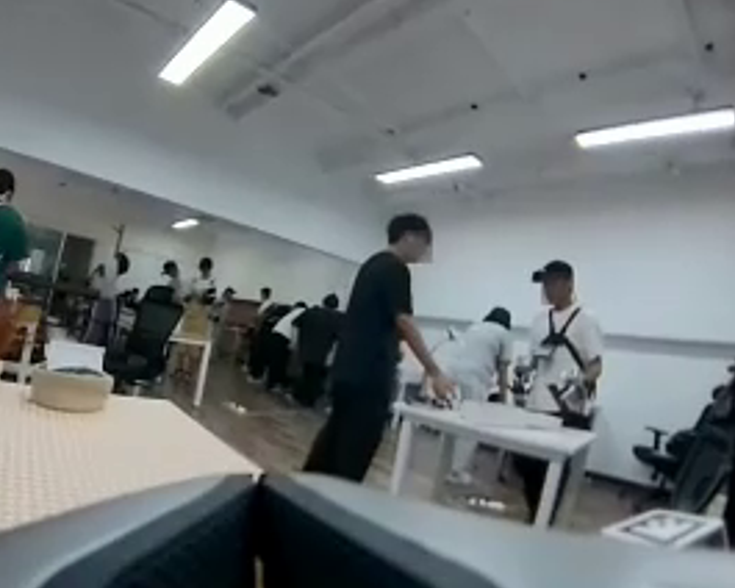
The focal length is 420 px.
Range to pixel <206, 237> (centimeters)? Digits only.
550
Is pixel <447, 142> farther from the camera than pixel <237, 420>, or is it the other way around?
pixel <447, 142>
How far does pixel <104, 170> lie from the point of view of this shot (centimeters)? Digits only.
333
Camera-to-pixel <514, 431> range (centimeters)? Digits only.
193
